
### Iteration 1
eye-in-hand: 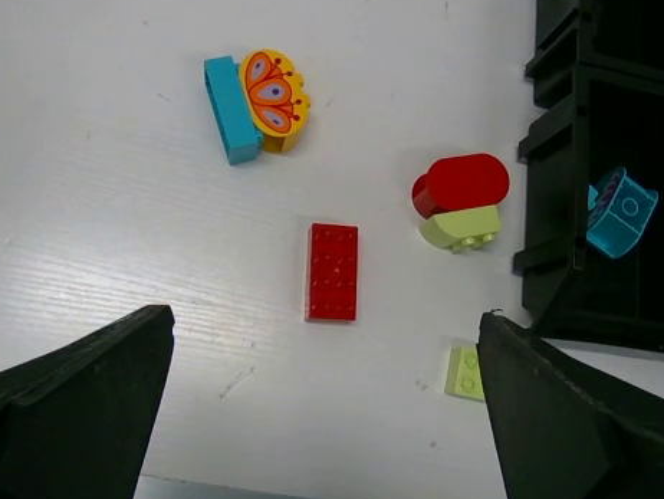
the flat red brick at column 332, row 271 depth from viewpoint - 37.1 cm.

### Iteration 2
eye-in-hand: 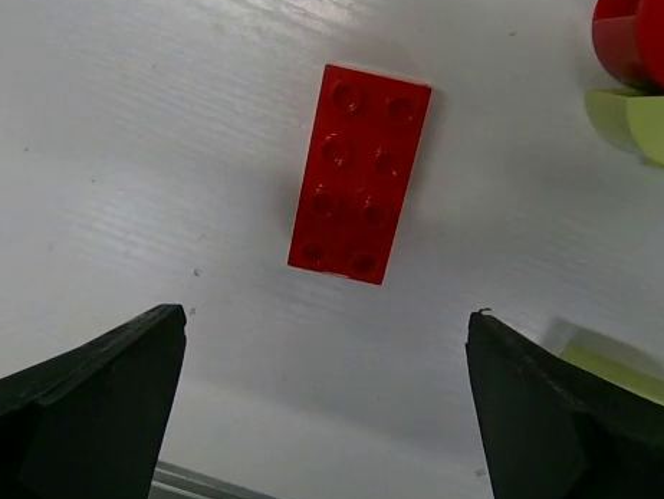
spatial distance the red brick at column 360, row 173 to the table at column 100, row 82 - 9.0 cm.
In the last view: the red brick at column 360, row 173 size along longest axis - 6.1 cm.
